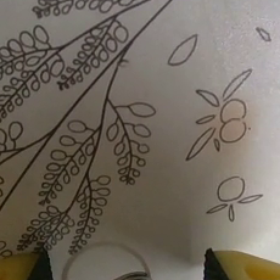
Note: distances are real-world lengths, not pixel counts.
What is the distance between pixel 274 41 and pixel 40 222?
0.054 meters

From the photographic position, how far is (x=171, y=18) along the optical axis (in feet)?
0.254

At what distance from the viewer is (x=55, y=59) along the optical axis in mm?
76

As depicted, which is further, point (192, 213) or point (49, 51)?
point (192, 213)

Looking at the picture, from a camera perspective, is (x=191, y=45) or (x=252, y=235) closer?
(x=191, y=45)

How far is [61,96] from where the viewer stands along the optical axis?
0.080 meters

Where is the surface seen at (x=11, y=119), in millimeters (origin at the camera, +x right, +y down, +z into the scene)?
(-22, -3, 80)

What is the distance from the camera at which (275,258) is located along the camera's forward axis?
0.106 metres

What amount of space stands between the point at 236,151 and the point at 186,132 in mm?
11

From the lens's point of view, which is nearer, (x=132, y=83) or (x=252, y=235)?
(x=132, y=83)

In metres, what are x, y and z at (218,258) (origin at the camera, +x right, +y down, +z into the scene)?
(0.014, 0.021, 0.087)

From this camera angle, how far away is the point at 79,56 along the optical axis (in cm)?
7.7

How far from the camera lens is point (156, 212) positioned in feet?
0.309

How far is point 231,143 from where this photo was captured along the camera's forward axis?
0.090m

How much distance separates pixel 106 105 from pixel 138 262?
3.5 cm

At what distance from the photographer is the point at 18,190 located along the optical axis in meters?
0.086

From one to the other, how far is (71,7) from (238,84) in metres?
0.033

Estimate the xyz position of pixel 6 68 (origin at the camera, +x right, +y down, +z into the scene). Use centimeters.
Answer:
(-2.2, -1.2, 7.5)

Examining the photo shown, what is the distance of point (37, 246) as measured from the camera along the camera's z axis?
9.2 cm
